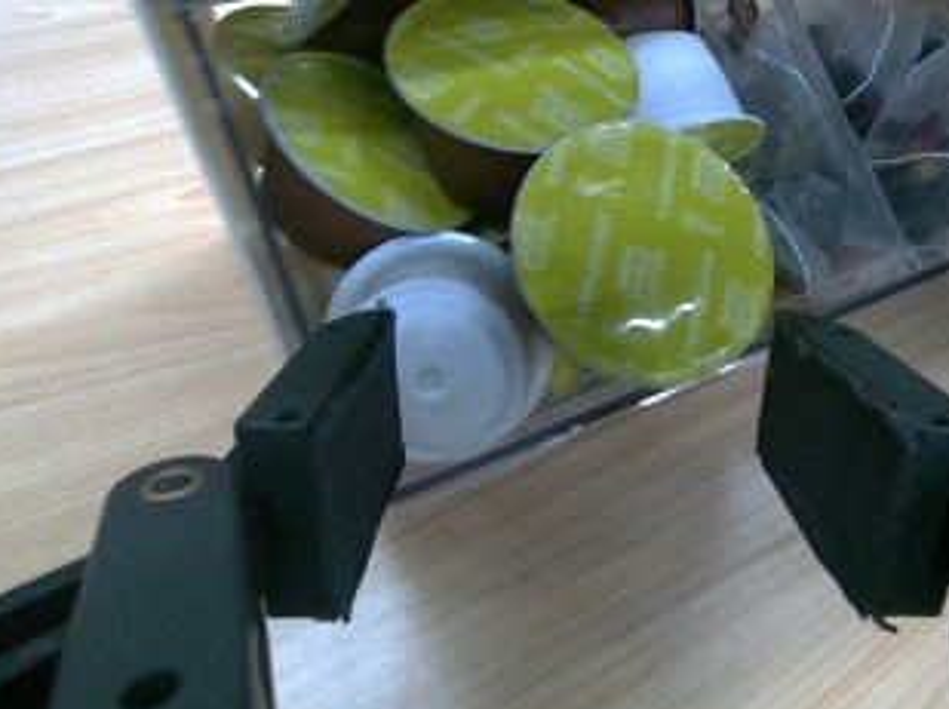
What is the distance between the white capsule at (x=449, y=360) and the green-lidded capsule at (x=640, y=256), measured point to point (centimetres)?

4.0

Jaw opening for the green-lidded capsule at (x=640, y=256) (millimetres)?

53

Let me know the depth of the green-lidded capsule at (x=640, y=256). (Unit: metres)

0.124

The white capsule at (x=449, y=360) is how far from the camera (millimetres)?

121

